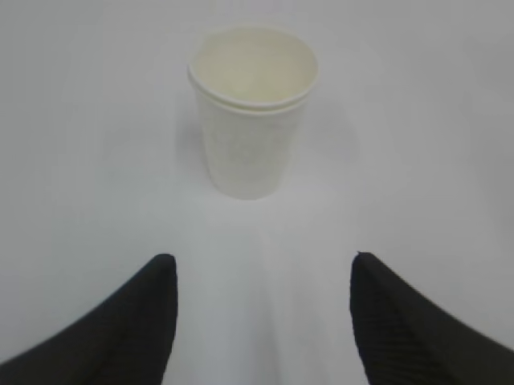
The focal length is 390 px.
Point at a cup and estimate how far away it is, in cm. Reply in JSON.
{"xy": [252, 74], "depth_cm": 25.2}
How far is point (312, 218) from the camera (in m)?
0.251
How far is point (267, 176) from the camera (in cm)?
24.5
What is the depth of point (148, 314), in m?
0.094
